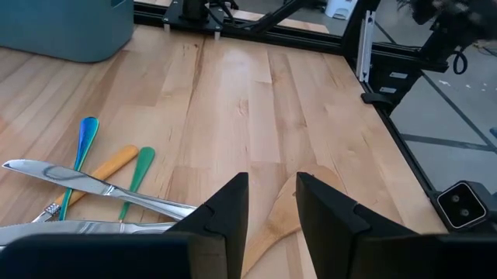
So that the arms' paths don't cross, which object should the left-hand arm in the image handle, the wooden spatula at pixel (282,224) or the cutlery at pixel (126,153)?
the cutlery
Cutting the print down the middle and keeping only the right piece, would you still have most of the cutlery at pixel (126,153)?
no
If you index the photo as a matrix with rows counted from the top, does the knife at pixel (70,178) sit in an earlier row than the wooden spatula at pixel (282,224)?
yes
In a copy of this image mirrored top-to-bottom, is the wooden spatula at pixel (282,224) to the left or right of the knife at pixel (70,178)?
right
